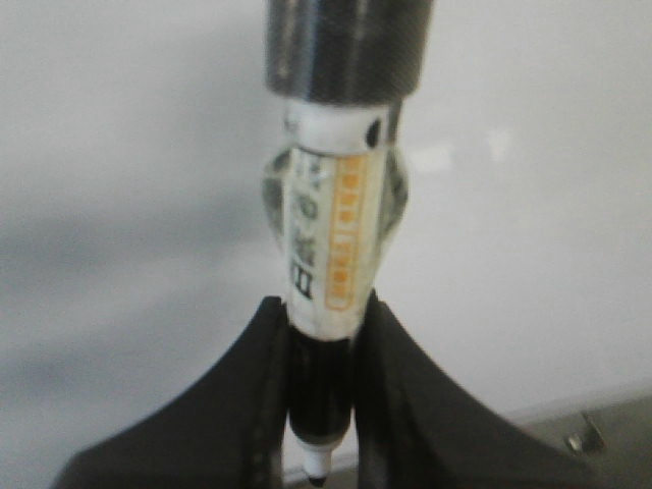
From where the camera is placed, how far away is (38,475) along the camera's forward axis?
0.259 metres

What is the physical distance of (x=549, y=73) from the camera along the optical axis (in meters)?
0.158

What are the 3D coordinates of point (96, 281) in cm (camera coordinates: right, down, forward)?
(-8.2, 2.1, 17.8)

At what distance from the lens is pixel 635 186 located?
20.2 centimetres

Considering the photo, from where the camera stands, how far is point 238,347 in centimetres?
9.3

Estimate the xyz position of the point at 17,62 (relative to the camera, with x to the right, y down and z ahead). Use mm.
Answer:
(-77, -40, 126)

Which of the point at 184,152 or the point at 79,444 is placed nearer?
the point at 184,152

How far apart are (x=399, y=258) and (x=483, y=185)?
0.145 ft

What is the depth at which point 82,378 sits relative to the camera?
0.213m

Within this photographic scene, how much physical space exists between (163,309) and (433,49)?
13.6cm

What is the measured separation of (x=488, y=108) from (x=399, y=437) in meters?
0.122

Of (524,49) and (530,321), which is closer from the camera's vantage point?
(524,49)

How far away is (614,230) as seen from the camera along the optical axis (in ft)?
0.716

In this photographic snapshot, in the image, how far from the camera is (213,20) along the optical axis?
12.8cm

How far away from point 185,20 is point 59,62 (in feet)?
0.111

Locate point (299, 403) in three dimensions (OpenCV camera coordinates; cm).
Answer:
(-0.6, 4.0, 11.1)

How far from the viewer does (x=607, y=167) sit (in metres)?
0.191

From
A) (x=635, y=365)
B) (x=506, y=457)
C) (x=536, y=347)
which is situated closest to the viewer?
(x=506, y=457)

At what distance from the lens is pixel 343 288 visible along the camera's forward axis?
91 millimetres

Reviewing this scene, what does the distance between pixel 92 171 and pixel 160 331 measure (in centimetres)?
8.1

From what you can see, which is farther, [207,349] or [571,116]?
[207,349]

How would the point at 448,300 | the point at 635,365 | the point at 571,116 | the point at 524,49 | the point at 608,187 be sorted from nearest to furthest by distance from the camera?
the point at 524,49
the point at 571,116
the point at 608,187
the point at 448,300
the point at 635,365

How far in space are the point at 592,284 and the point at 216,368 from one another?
21.7 cm
